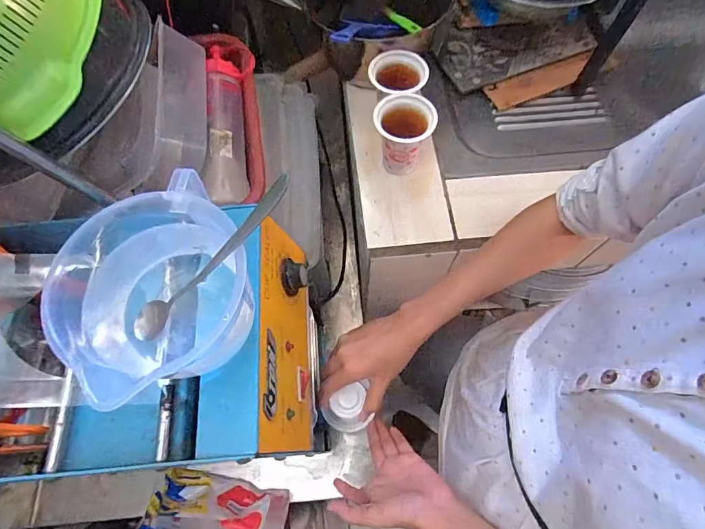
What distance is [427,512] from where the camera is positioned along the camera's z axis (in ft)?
1.259

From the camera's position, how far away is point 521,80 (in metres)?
0.604

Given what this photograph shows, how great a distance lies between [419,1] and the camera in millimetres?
641

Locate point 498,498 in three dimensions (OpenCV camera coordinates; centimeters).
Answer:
(13.7, 21.9, 38.6)

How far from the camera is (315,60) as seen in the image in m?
0.599

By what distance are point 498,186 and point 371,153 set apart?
0.170 meters

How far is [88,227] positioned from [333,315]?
42.6 cm

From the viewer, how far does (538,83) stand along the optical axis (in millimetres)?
603

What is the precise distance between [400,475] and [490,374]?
0.470ft

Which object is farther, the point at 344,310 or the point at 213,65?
the point at 344,310

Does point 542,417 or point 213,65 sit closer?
point 542,417

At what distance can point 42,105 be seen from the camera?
302mm

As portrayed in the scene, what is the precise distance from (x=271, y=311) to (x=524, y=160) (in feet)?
1.319

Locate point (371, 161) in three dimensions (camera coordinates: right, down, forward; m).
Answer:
(0.025, -0.136, 0.545)

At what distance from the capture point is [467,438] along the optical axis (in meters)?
0.428

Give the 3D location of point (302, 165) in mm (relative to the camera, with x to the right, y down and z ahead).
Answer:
(-74, -147, 613)

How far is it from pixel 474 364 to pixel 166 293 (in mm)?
347

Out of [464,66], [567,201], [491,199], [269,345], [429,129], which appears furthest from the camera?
[464,66]

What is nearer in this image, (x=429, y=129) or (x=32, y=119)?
(x=32, y=119)

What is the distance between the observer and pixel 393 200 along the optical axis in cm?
52.3

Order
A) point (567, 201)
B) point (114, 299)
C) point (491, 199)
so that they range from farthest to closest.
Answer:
1. point (491, 199)
2. point (567, 201)
3. point (114, 299)

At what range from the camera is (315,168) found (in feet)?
2.045

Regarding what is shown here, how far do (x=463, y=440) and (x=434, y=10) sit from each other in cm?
63.2
